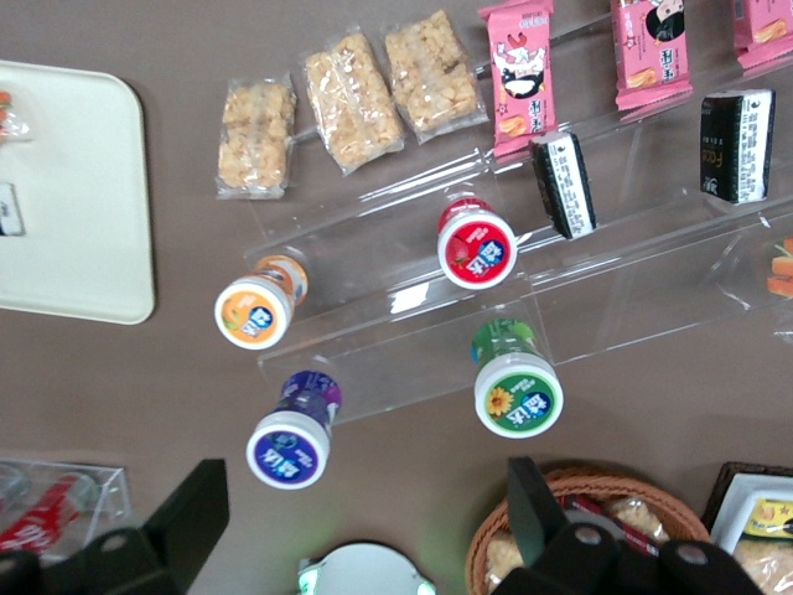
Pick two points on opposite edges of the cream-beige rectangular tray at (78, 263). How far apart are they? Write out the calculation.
Physical span ~ 26.7 cm
Edges: (77, 71), (77, 316)
Apparent span = 316 - 71 = 245 px
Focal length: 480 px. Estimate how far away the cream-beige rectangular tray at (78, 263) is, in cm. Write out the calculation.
Depth = focal length * physical span / apparent span = 480 * 26.7 / 245 = 52.3 cm
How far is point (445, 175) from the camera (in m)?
0.476
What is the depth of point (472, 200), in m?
0.391
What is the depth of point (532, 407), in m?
0.303
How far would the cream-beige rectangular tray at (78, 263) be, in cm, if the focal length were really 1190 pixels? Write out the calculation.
Depth = focal length * physical span / apparent span = 1190 * 26.7 / 245 = 129.7 cm
